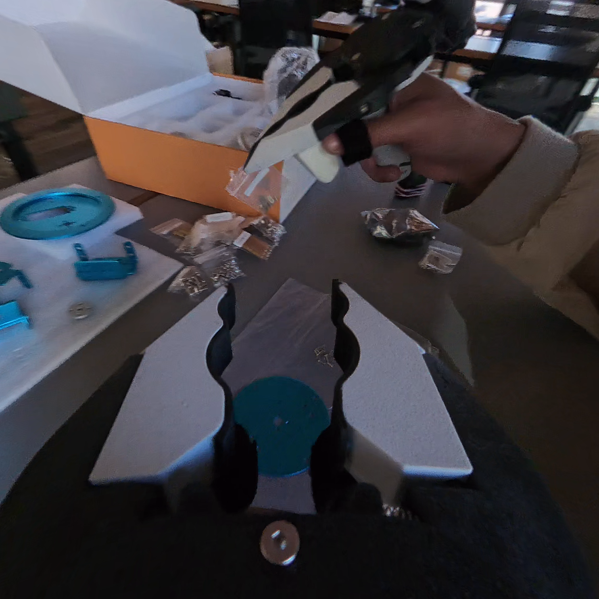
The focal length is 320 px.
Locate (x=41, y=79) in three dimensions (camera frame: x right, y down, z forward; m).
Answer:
(-0.336, -0.285, 0.425)

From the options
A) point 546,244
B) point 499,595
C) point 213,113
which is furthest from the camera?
point 213,113

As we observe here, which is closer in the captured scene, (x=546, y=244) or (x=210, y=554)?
(x=210, y=554)

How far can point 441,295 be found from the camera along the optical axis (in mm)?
375

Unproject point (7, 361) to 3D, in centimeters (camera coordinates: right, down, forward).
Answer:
(-24.2, 5.1, 25.7)

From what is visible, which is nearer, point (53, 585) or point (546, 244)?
point (53, 585)

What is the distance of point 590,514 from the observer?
0.225 m

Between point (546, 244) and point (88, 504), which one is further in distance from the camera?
point (546, 244)

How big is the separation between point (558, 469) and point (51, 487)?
32.0 centimetres

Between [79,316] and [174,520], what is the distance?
1.001 ft

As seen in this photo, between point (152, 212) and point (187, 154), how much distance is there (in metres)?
0.091

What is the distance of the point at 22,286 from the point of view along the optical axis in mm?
317

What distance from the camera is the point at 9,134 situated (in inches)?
42.99

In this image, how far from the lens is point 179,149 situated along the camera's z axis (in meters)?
0.417

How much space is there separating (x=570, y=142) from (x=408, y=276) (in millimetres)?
177

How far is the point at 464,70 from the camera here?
4693 millimetres

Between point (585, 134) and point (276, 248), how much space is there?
0.296 m

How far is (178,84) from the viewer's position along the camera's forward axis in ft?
1.926

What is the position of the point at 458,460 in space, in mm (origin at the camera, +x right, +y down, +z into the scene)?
(32, 33, 65)

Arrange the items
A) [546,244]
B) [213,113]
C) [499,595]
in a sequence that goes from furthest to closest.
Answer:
[213,113] > [546,244] > [499,595]

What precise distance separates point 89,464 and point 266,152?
0.251 metres

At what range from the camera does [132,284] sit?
336mm

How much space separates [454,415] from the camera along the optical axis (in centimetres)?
7.5
